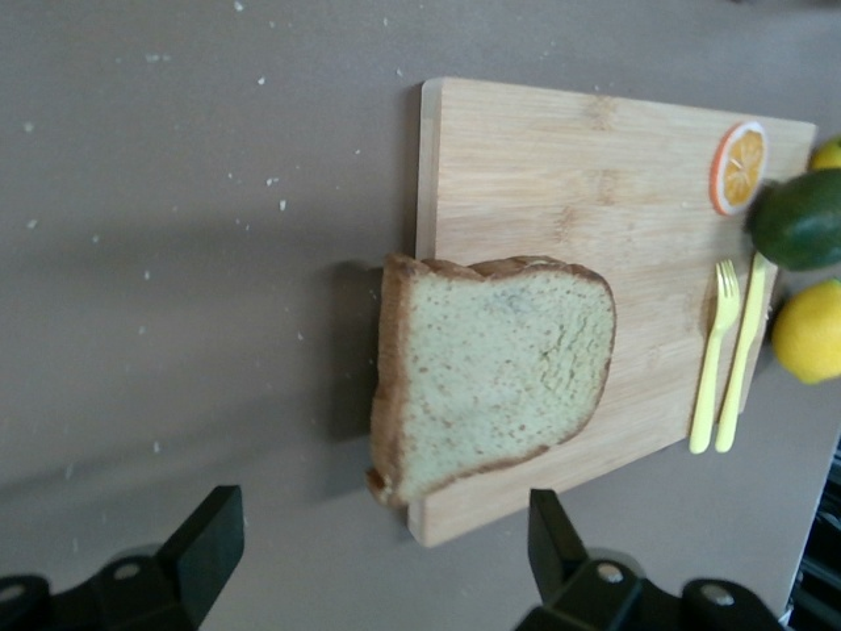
1. Estimate the bread slice's position minus the fingertip point, component-wise along the camera axes x right, y down, z forward, in cm.
4.5, -4.6, 7.7
